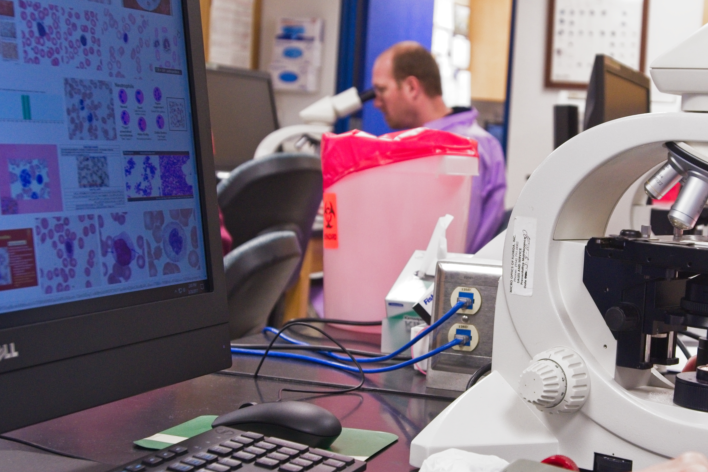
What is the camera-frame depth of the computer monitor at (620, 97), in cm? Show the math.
Opposite edges: (597, 54), (597, 125)
Actual span across the line of sight: about 12.5 cm
Apparent span = 125 - 54 = 71 px
Focal length: about 1070 px
Depth = focal length * actual span / apparent span = 1070 * 12.5 / 71 = 188.4 cm
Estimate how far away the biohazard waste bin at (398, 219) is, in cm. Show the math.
Opposite edges: (359, 130), (359, 320)
Actual span across the line of sight: about 29.3 cm
Apparent span = 320 - 130 = 190 px
Depth = focal length * actual span / apparent span = 1070 * 29.3 / 190 = 165.0 cm
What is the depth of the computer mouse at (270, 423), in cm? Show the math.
Opposite edges: (223, 414), (335, 438)
Actual span across the line of sight: about 10.2 cm
Apparent span = sqrt((335 - 223)^2 + (438 - 414)^2) = 115 px
Depth = focal length * actual span / apparent span = 1070 * 10.2 / 115 = 94.9 cm
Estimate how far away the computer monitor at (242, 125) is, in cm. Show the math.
Opposite edges: (219, 66), (229, 170)
Actual span across the line of sight: about 34.4 cm
Apparent span = sqrt((229 - 219)^2 + (170 - 66)^2) = 104 px
Depth = focal length * actual span / apparent span = 1070 * 34.4 / 104 = 353.9 cm
